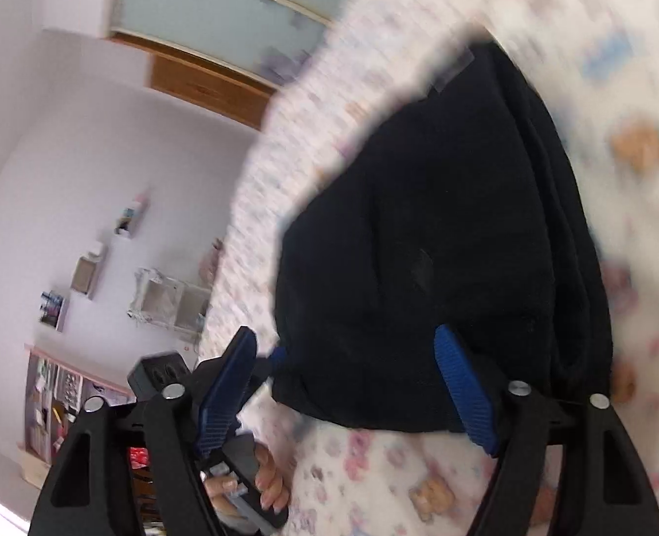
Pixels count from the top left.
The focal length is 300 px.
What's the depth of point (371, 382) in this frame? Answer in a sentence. Judging by eye, point (371, 382) is 18.1 cm from the camera.
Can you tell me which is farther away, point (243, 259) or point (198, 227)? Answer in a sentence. For point (243, 259) versus point (198, 227), the deeper object is point (198, 227).
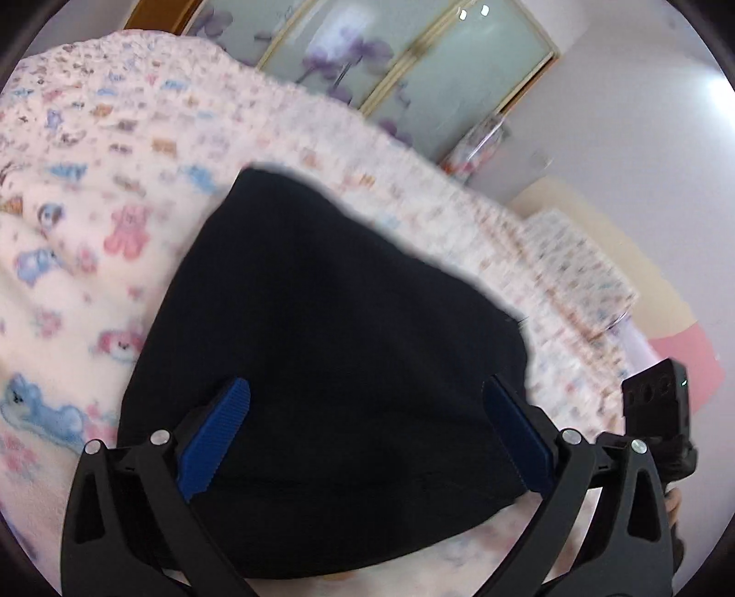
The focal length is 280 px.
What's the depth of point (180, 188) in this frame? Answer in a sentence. Judging by eye, point (180, 188) is 18.9 cm from the camera.
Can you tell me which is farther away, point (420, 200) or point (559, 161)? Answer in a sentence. For point (420, 200) versus point (559, 161), the deeper object is point (559, 161).
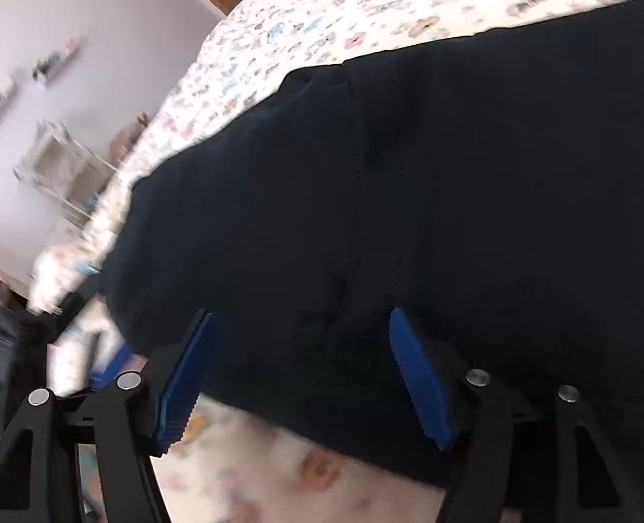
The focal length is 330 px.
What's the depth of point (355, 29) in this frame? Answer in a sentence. Judging by eye, point (355, 29) is 28.7 cm from the camera.
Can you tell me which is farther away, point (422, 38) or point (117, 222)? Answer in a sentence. For point (422, 38) versus point (117, 222), the deeper object is point (117, 222).
